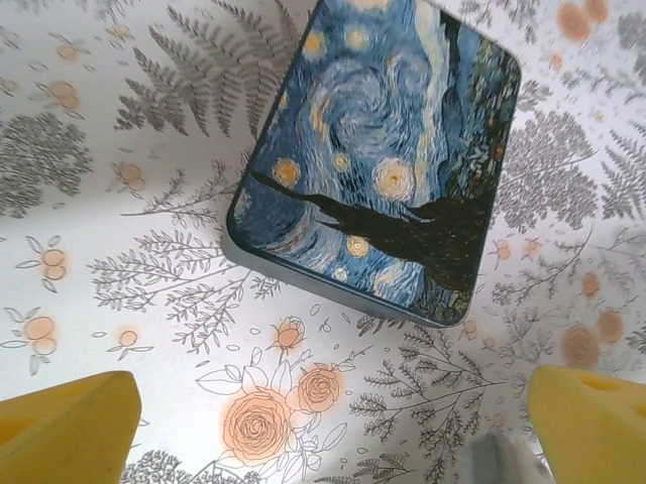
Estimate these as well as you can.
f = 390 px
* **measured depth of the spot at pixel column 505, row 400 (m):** 0.285
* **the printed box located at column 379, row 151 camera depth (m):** 0.196
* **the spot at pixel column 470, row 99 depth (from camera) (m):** 0.221
